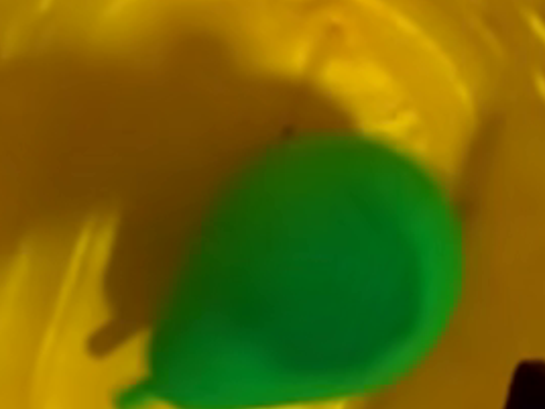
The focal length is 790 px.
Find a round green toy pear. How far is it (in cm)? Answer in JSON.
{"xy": [316, 289], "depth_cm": 20.2}
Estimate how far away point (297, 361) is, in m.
0.206
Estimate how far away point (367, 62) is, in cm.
21.9
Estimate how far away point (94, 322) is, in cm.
22.9
